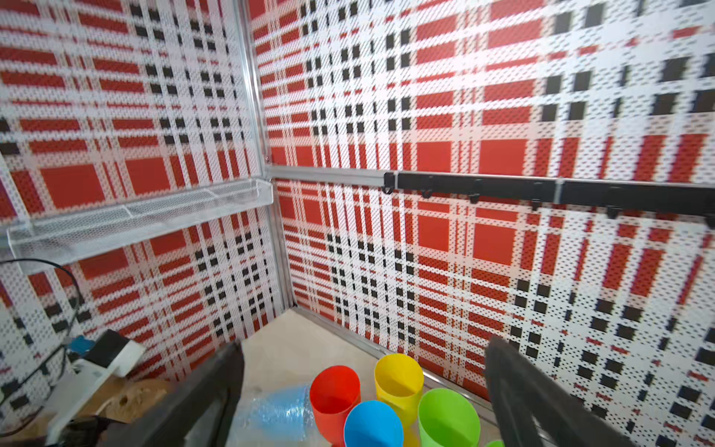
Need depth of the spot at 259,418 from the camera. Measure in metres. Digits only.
0.473

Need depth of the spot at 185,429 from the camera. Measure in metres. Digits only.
0.068

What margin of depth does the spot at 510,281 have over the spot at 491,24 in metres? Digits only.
0.100

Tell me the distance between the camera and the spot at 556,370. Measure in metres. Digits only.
0.473

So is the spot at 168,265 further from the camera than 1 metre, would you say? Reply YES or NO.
NO

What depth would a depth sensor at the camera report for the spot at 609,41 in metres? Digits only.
0.310

